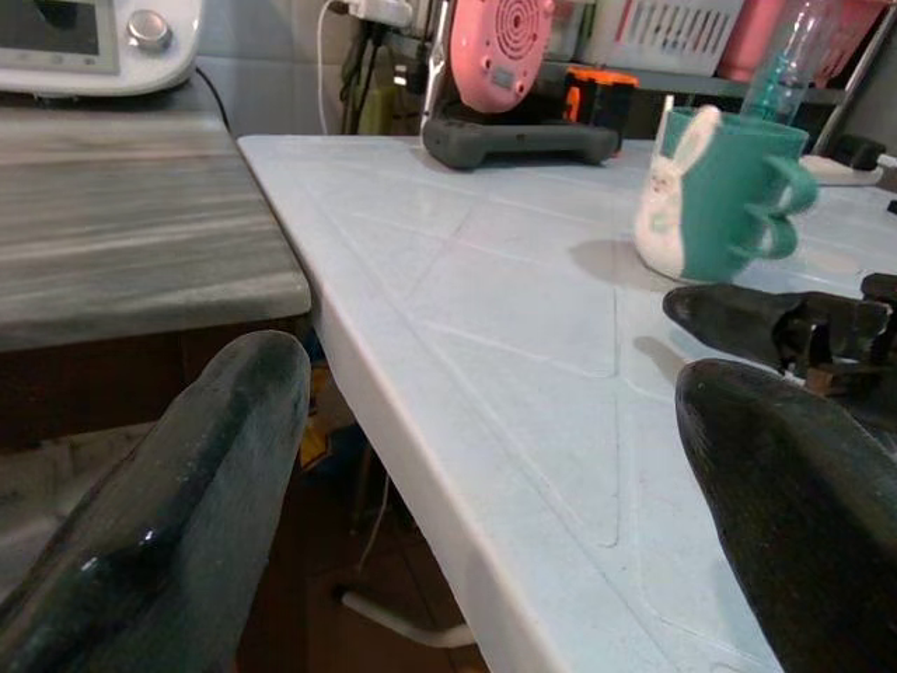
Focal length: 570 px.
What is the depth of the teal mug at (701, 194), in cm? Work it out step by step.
Physical size ≈ 8.0 cm
Edge pixels: (649, 181), (786, 216)
Size in the image = sqrt((786 - 649)^2 + (216 - 181)^2) = 141 px
Distance from the camera = focal length * physical size / size in the image = 570 * 8.0 / 141 = 32.3 cm
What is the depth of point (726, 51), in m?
0.792
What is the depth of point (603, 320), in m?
0.300
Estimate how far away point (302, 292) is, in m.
0.293
